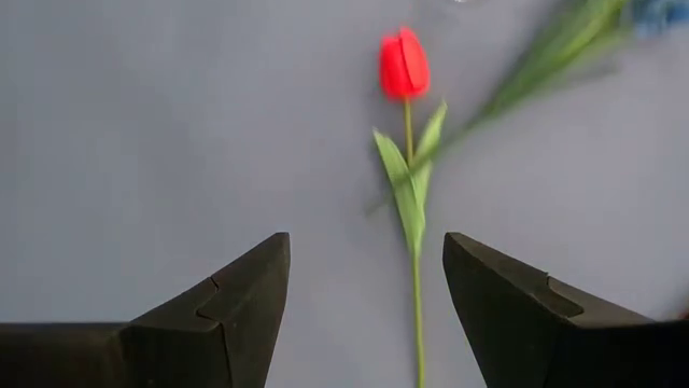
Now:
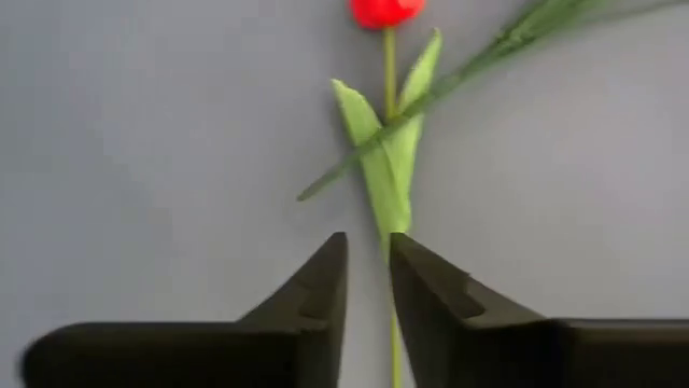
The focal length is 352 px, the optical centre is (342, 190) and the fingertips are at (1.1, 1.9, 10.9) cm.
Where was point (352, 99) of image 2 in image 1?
[386, 147]
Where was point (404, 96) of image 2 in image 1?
[421, 145]
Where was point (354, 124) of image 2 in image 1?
[388, 163]
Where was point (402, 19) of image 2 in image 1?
[414, 93]
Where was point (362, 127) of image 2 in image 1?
[393, 165]
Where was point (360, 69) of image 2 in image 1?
[389, 127]
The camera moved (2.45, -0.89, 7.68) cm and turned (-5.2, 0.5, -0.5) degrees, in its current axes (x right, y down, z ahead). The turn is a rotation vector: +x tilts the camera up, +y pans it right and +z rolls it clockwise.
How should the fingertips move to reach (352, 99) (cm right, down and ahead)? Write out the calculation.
Same point in image 1: (386, 147)
Lens distortion: small
Without the rotation = (386, 147) rotated by (5.2, -0.5, 0.5) degrees = (384, 115)
Shift in x = 384 − 352 = 32 px
Pixels from centre = 384 − 342 = 42 px
Depth = (focal length × move right − pixels from centre × move ahead) / shift = (352 × 2.45 − 42 × 7.68) / 32 = (862.4 − 322.56) / 32 = 539.84 / 32 = 16.9 cm
Right of the camera = (x − centre x) × depth / focal length = (352 − 342) × 16.9 / 352 = 0.5 cm
Down from the camera = (y − centre y) × depth / focal length = (99 − 190) × 16.9 / 352 = -4.4 cm
From the fingertips = (right, down, depth) − fingertips = (0.5, -4.4, 16.9) − (1.1, 1.9, 10.9) = (-0.6, -6.3, 6.0) cm
Between the fingers? no
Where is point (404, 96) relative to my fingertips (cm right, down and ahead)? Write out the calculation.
Same point in image 1: (421, 145)
Lens distortion: small
Without the rotation = (421, 145) rotated by (5.2, -0.5, 0.5) degrees = (420, 113)
Shift in y = 113 − 96 = 17 px
Pixels from centre = 113 − 190 = -77 px
Depth = (focal length × move down − pixels from centre × move ahead) / shift = (352 × (-0.89) − (-77) × 7.68) / 17 = (-313.28 − (-591.36)) / 17 = 278.08 / 17 = 16.4 cm
Right of the camera = (x − centre x) × depth / focal length = (404 − 342) × 16.4 / 352 = 2.9 cm
Down from the camera = (y − centre y) × depth / focal length = (96 − 190) × 16.4 / 352 = -4.4 cm
From the fingertips = (right, down, depth) − fingertips = (2.9, -4.4, 16.4) − (1.1, 1.9, 10.9) = (1.8, -6.3, 5.5) cm
Between the fingers? no
